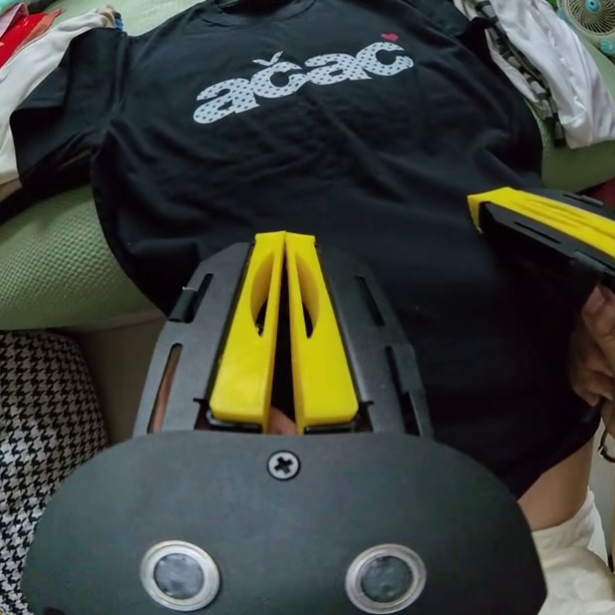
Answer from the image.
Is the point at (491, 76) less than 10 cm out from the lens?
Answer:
No
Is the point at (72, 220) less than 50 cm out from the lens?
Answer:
Yes
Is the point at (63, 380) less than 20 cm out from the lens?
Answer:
No
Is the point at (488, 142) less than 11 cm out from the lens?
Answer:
No
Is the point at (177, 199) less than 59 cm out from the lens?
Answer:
Yes
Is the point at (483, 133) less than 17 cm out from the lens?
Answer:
No
